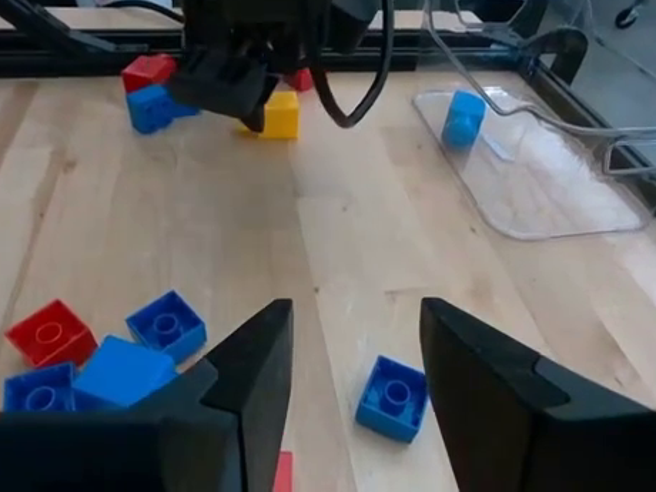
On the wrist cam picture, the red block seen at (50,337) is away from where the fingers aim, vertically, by 9 centimeters down.
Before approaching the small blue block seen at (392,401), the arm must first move 3 centimeters right and 11 centimeters down.
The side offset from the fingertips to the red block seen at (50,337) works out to 16 centimeters left.
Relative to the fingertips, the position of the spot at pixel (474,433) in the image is lower.
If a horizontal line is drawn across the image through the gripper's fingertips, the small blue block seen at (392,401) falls below it.
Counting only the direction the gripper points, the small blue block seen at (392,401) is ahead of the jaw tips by 10 centimeters.
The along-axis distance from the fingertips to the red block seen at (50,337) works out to 12 centimeters.
